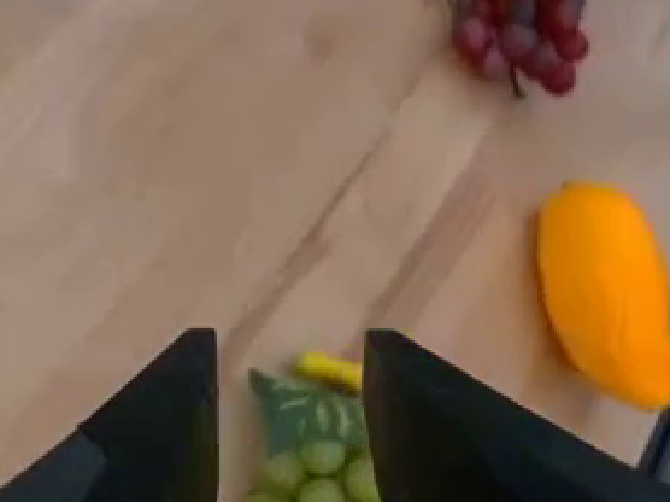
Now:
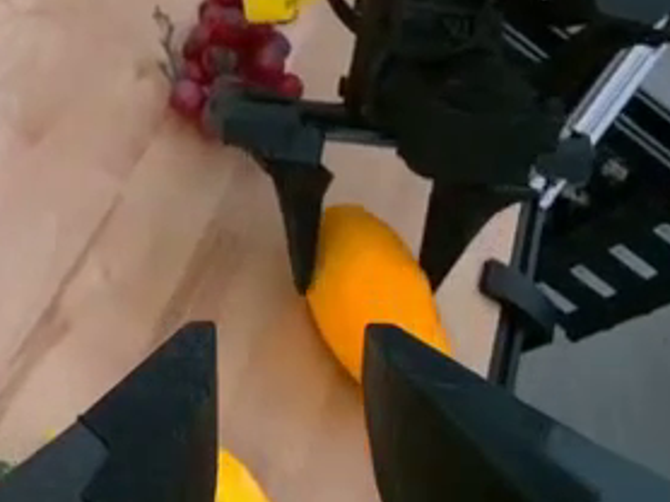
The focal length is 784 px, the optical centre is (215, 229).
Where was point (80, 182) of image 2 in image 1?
[356, 106]
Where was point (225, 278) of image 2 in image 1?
[469, 231]
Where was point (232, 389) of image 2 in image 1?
[456, 338]
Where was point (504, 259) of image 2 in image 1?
out of view
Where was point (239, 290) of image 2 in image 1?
[479, 245]
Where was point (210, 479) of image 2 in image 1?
on the gripper
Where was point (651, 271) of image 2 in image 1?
out of view
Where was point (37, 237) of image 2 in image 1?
[312, 156]
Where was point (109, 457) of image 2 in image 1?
on the gripper
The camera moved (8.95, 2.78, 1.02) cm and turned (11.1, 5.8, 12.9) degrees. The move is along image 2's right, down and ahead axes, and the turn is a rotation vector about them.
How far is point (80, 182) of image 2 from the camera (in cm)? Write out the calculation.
Match in image 1: (356, 106)
Lens distortion: small
With the camera's turn undone = (356, 106) rotated by (-11.1, -5.8, -12.9) degrees = (261, 240)
Parallax in x = 261 − 80 = 181 px
Pixels from centre = 261 − 215 = 46 px
Depth = (focal length × move right − pixels from centre × move ahead) / parallax = (784 × 8.95 − 46 × 1.02) / 181 = (7016.8 − 46.92) / 181 = 6969.88 / 181 = 38.5 cm
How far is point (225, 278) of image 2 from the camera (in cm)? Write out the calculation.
Match in image 1: (469, 231)
Lens distortion: small
With the camera's turn undone = (469, 231) rotated by (-11.1, -5.8, -12.9) degrees = (398, 334)
Parallax in x = 398 − 225 = 173 px
Pixels from centre = 398 − 215 = 183 px
Depth = (focal length × move right − pixels from centre × move ahead) / parallax = (784 × 8.95 − 183 × 1.02) / 173 = (7016.8 − 186.66) / 173 = 6830.14 / 173 = 39.5 cm
